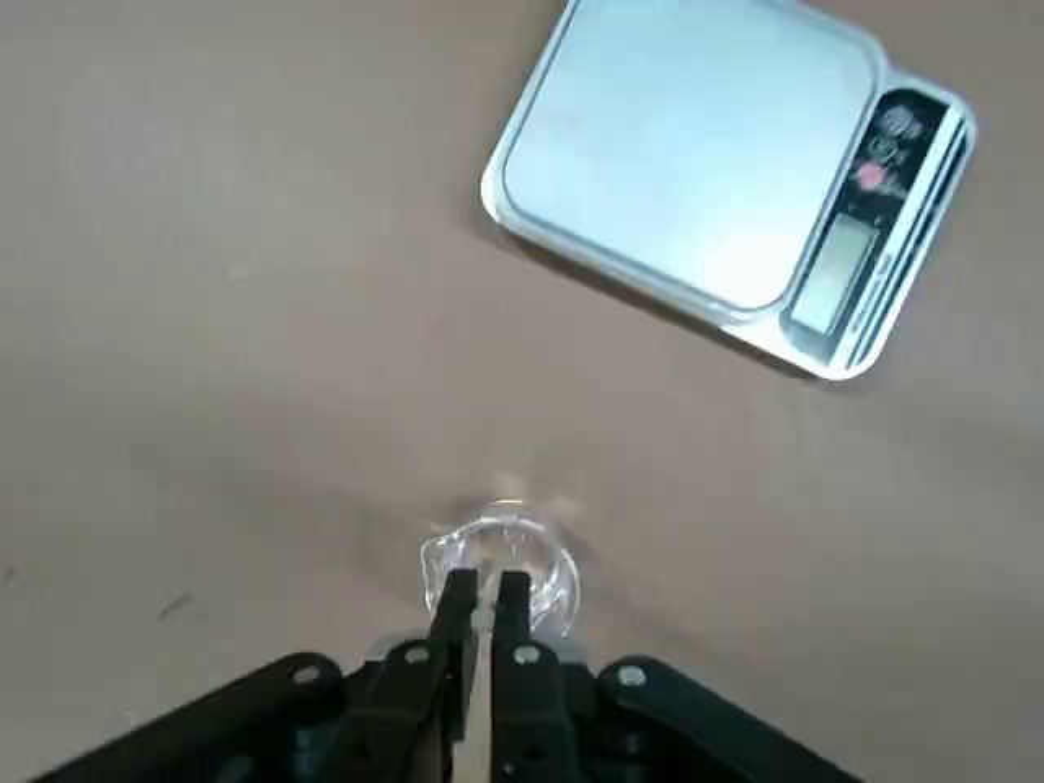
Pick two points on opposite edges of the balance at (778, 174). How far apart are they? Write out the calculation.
Real size ~ 19.9 cm
Endpoints: (538, 61), (927, 244)
Size in pixels = sqrt((927 - 538)**2 + (244 - 61)**2) = 430 px
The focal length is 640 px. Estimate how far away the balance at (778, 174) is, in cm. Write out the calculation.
Depth = focal length * real size / size in pixels = 640 * 19.9 / 430 = 29.6 cm
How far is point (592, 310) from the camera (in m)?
0.314
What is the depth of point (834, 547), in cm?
30.9
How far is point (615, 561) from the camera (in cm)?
31.1
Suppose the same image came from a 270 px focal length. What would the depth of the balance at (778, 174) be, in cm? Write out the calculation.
Depth = focal length * real size / size in pixels = 270 * 19.9 / 430 = 12.5 cm
